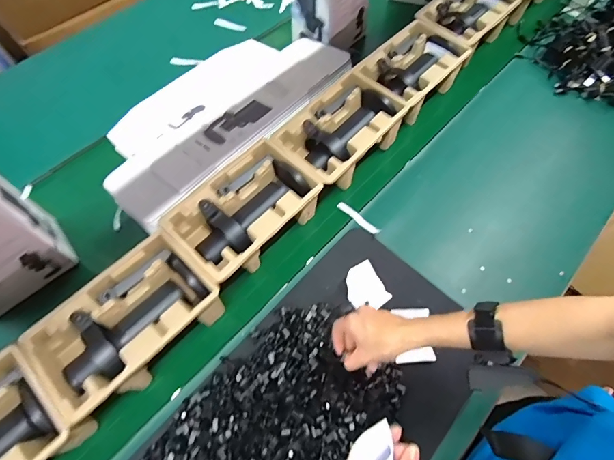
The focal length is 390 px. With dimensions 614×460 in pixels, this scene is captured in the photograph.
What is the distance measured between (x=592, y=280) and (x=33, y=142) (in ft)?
4.01

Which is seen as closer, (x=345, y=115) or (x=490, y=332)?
(x=490, y=332)

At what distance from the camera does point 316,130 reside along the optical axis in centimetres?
68.7

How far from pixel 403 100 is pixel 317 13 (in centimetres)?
29.4

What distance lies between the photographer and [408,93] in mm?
704

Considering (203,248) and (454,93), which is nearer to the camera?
(203,248)

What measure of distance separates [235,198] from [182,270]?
0.14 meters

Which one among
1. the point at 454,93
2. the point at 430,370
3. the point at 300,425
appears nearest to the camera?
the point at 300,425

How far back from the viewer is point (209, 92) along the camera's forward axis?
2.472 ft

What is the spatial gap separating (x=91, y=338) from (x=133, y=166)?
11.19 inches

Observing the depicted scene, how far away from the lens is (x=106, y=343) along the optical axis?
548mm

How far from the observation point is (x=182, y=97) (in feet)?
2.52

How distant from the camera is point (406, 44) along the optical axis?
2.570ft

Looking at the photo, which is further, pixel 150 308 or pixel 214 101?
pixel 214 101

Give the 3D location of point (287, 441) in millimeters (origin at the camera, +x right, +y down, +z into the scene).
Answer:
(-23, 269, 521)

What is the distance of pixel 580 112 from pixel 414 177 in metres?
0.43

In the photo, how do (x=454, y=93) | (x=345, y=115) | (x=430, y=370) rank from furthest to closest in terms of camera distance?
(x=454, y=93) > (x=345, y=115) > (x=430, y=370)

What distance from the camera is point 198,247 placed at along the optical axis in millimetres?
622

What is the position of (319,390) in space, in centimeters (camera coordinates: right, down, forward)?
(1.9, 21.8, 54.9)

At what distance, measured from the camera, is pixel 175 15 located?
0.98m

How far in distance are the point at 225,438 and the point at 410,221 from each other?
0.43 meters

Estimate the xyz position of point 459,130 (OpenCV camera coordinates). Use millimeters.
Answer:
(338, -221, 818)

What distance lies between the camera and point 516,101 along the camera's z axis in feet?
2.72
